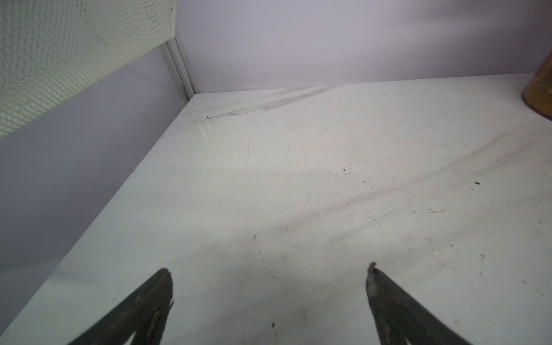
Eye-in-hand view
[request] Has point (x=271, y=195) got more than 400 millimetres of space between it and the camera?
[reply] no
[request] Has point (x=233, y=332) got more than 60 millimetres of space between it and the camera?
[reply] yes
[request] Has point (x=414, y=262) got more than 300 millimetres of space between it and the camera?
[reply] no
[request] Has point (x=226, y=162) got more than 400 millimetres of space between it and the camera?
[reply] no
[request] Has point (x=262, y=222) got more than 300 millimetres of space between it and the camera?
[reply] no
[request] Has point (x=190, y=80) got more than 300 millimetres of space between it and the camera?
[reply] yes
